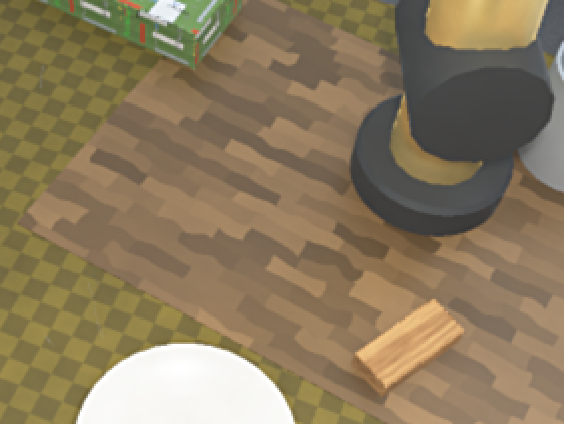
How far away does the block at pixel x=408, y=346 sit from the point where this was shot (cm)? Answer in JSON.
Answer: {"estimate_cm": 66.7}
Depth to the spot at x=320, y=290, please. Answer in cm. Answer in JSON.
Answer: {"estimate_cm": 70.6}
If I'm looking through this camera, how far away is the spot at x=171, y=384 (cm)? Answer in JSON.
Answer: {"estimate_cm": 63.9}
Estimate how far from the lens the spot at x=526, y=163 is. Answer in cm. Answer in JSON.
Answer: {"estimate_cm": 79.8}
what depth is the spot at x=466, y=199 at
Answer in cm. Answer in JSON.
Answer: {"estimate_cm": 72.7}
